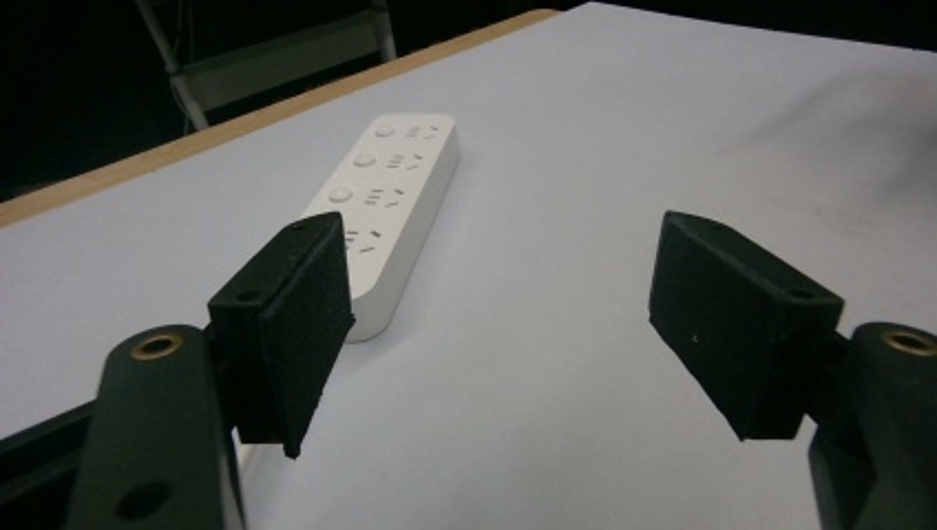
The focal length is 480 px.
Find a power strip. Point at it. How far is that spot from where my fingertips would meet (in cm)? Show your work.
Where the fingertips would meet: at (511, 273), depth ≈ 11.2 cm
Power strip: at (385, 199), depth ≈ 29.8 cm
Ahead = object depth - fingertip depth = 29.8 - 11.2 = 18.6 cm
Right of the fingertips ≈ -6.2 cm
Down from the fingertips ≈ -4.3 cm
Straight-line distance = √(ahead² + right² + down²) = √(18.6² + (-6.2)² + (-4.3)²) = 20.1 cm
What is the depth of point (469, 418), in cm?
21.2
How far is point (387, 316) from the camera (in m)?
0.257
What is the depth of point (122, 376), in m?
0.065
